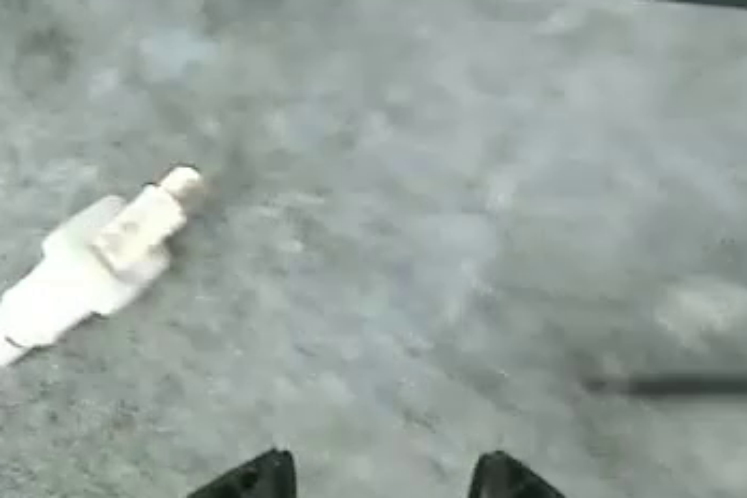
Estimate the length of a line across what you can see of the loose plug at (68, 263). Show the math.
Real size ≈ 1.6 cm
Endpoints: (50, 234), (101, 316)
Size in the image = √((101 - 50)² + (316 - 234)²) = 97 px
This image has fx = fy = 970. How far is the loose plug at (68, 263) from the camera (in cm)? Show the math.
Distance from the camera = focal length · real size / size in the image = 970 · 1.6 / 97 = 16.0 cm
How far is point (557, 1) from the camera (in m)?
0.15
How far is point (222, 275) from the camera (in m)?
0.17
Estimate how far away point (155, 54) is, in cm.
15.2
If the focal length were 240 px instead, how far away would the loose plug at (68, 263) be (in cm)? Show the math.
Distance from the camera = focal length · real size / size in the image = 240 · 1.6 / 97 = 4.0 cm
